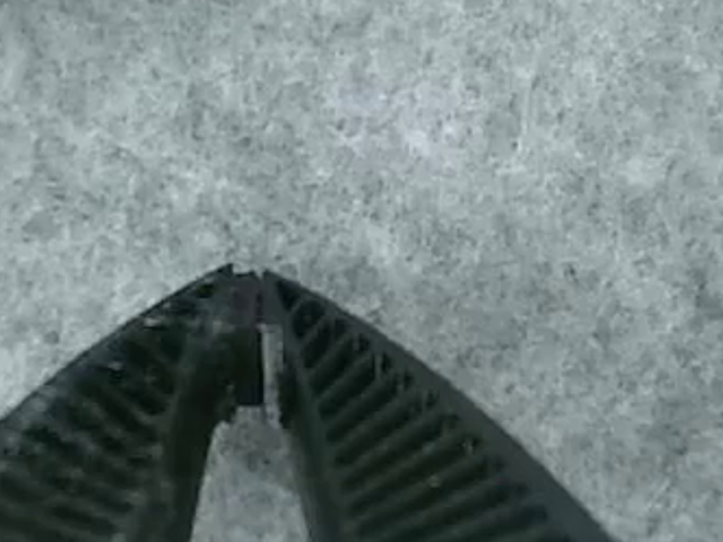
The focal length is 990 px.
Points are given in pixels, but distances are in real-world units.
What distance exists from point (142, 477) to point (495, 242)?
6.7 centimetres

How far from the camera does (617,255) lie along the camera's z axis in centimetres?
14.6

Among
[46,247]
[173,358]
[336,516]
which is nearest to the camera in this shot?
[336,516]

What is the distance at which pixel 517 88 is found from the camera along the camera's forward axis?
5.60 inches

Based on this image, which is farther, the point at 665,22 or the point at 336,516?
the point at 665,22

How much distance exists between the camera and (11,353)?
0.133m

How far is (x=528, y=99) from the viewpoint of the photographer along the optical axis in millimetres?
143

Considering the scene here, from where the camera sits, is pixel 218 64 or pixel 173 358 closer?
pixel 173 358

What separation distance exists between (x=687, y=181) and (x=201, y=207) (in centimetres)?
7.1

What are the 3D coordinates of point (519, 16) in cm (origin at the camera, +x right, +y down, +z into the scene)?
(2.3, -3.7, 14.2)

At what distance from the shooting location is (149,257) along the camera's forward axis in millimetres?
135

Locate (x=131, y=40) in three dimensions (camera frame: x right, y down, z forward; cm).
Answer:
(-3.2, -3.2, 13.3)

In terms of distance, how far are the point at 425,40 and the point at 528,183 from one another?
25 mm

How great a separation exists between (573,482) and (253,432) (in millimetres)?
46

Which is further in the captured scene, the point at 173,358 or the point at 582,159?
the point at 582,159

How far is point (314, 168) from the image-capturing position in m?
0.138

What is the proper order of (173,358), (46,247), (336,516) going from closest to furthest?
(336,516) → (173,358) → (46,247)

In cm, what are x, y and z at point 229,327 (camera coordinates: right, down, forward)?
(-1.5, 0.7, 11.6)

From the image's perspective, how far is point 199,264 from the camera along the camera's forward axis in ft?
0.447

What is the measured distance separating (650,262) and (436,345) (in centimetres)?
3.4

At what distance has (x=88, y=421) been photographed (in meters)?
0.099

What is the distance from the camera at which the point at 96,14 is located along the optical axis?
0.132m
